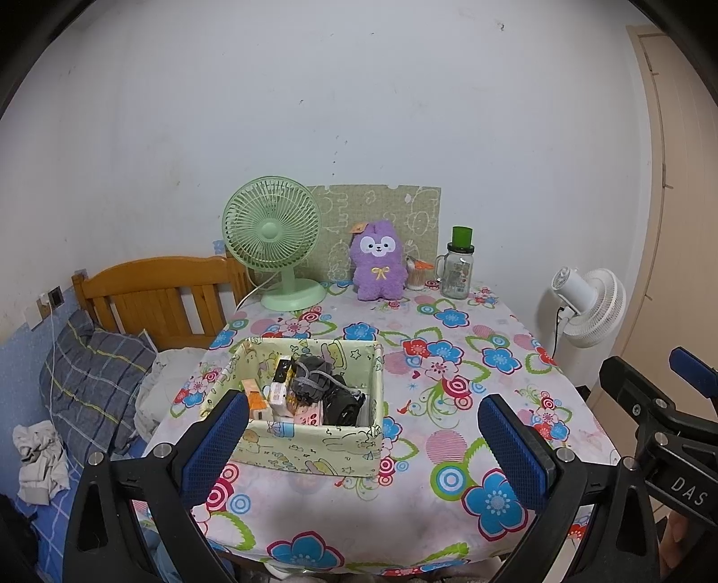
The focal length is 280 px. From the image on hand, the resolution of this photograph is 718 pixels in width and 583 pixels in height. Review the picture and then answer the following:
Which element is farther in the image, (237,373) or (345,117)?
(345,117)

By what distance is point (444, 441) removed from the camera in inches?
12.89

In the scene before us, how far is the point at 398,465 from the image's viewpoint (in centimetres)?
29.9

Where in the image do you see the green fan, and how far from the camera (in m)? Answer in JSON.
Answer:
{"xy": [273, 237], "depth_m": 0.532}

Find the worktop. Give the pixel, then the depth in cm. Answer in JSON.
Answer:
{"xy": [448, 314], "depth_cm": 63.4}

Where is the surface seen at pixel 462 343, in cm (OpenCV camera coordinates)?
(20.2, 6.1, 52.4)

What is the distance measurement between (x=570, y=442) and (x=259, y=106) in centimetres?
100.4

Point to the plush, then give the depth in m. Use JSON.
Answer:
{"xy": [376, 260], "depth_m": 0.682}

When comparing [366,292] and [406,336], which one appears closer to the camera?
[406,336]

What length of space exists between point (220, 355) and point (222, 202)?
471 millimetres

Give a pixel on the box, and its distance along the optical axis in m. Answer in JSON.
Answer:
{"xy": [308, 442], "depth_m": 0.251}

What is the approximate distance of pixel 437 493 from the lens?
0.851ft

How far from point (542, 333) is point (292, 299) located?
0.959 m

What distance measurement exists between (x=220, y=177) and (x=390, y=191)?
0.499 meters

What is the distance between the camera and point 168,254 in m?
0.749

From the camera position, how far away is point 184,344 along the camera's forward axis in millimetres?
876

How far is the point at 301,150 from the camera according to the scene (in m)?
0.645

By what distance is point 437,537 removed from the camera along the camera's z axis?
0.210m

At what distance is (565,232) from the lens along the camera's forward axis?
2.484 ft

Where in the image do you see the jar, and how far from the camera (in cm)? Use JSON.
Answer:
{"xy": [459, 264], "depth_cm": 66.6}

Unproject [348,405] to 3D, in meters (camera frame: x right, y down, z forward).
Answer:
(-0.014, 0.100, 0.290)

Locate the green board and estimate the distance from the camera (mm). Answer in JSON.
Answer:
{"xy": [418, 211], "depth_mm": 739}

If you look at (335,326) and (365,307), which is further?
(365,307)
